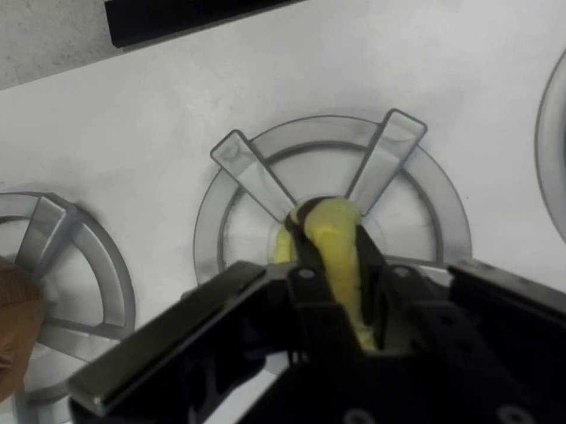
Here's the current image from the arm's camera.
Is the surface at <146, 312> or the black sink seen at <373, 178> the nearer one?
I don't see the black sink anywhere in the frame.

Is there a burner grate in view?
Yes

